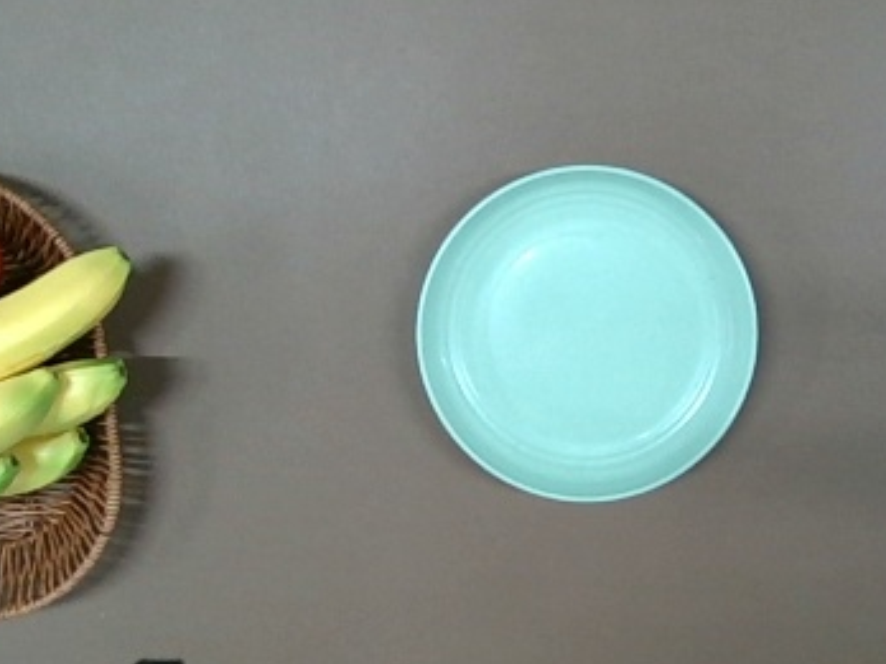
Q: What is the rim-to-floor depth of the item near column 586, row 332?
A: Around 0.7 inches.
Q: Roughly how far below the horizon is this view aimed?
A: Around 79°.
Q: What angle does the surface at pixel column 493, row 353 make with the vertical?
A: Around 81°.
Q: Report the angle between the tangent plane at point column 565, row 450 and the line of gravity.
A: Around 69°.
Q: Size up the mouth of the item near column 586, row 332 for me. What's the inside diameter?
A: Around 7.3 inches.
